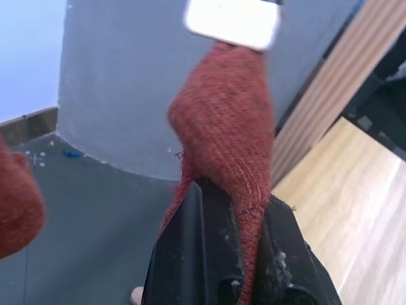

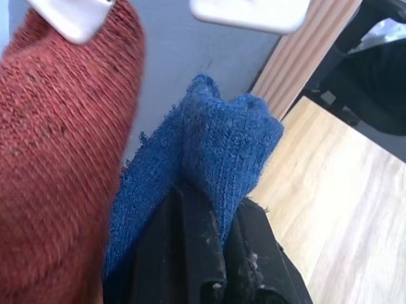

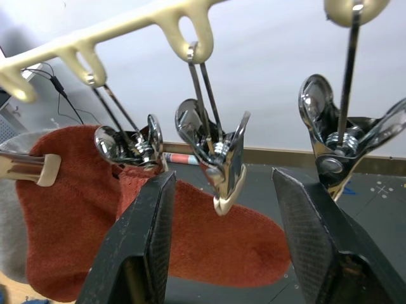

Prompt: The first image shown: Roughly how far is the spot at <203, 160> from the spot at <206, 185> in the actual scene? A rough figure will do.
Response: 5 mm

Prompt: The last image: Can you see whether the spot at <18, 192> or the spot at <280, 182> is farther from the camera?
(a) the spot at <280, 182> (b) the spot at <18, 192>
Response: b

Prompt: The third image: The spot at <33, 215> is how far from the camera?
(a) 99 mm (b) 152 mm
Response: b

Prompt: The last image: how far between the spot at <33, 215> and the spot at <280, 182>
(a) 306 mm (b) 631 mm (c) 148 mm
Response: c

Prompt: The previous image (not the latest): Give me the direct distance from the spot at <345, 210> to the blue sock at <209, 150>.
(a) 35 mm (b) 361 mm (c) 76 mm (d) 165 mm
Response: b

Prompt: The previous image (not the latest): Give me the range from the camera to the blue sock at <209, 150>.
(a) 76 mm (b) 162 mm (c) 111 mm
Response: a

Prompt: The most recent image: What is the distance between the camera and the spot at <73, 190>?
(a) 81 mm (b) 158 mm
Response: b

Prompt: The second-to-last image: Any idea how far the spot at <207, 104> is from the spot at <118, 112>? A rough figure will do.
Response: 19 mm

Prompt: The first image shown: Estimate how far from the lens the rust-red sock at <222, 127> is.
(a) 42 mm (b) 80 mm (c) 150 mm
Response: b

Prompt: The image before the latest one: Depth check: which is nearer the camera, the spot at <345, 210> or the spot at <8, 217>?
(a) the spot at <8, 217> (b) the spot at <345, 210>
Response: a

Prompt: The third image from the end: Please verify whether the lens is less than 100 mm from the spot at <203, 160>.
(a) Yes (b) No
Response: a

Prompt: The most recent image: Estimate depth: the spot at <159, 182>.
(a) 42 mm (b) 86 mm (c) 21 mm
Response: b

